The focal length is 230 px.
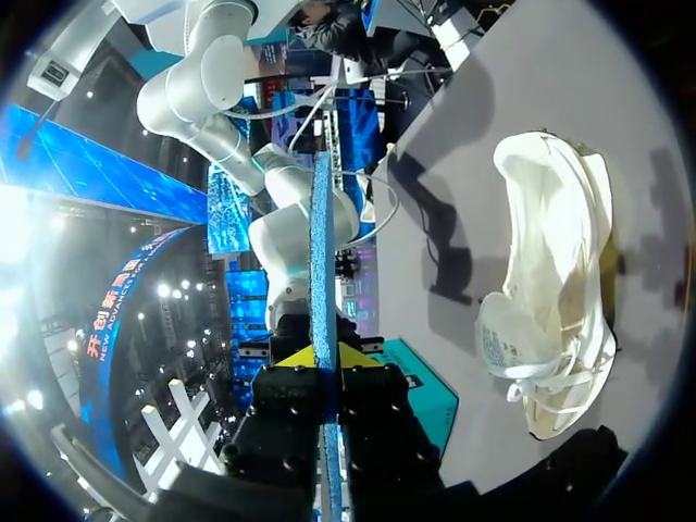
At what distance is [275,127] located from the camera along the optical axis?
2.116 metres

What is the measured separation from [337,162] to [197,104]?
7.215 ft

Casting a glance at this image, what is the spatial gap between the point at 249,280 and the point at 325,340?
6536mm

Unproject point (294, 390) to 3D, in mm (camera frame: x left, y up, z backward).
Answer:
(15, -44, -68)

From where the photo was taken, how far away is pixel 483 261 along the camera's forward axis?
1.011ft

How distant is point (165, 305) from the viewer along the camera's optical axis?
4293 millimetres

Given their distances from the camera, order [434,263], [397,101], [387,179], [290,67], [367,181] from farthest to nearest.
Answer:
[290,67], [397,101], [367,181], [387,179], [434,263]

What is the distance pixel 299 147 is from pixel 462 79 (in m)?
2.259

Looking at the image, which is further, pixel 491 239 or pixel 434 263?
pixel 434 263

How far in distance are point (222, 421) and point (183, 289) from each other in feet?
14.516

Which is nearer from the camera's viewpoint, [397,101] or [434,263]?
[434,263]

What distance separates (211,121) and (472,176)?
0.487m

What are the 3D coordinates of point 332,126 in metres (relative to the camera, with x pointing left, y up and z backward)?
(0.086, 1.495, -2.275)

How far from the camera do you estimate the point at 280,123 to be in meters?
2.107

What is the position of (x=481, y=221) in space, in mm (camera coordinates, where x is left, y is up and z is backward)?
(-218, 60, -305)

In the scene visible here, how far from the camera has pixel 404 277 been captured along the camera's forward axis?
25.93 inches

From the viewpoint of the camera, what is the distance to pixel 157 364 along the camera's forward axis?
368.2cm

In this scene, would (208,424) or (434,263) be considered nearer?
(434,263)

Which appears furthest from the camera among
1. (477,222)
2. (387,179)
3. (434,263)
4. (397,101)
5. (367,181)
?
(397,101)

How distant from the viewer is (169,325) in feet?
14.246

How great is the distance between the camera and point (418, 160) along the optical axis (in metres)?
0.493

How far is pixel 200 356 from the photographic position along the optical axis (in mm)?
5312

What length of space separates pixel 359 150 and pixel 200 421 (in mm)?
7457
